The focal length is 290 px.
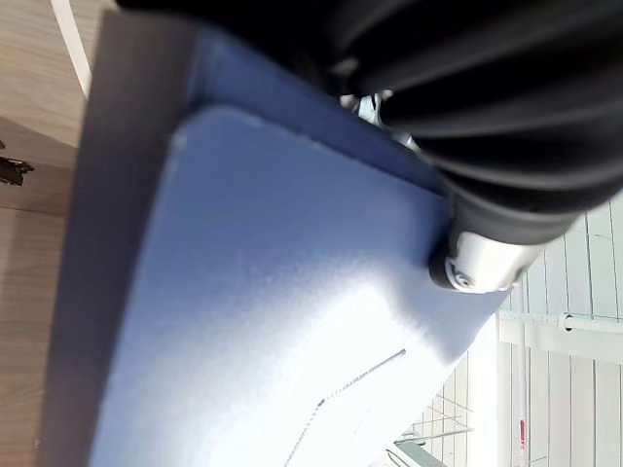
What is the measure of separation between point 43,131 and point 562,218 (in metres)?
0.40

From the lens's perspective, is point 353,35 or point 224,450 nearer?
point 353,35

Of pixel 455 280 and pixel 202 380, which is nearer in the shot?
pixel 202 380

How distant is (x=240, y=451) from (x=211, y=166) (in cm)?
9.3

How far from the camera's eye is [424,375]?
0.16 meters

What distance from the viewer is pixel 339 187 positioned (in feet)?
0.22

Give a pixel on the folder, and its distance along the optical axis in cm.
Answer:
(263, 320), 6.8 cm

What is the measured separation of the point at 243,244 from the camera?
0.205ft

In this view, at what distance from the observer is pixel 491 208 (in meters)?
0.08

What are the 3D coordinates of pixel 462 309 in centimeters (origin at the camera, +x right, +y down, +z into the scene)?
(7.0, 3.3, 14.6)

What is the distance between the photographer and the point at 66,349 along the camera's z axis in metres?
0.06

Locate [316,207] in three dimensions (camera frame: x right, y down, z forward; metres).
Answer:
(-0.001, -0.009, 0.075)

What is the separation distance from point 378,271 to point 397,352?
51 mm

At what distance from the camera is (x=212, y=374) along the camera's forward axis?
0.07 metres

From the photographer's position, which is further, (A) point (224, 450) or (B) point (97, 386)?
(A) point (224, 450)

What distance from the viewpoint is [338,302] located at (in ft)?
0.31

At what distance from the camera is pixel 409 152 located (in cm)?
7.9

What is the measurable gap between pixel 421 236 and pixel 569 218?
4.2cm
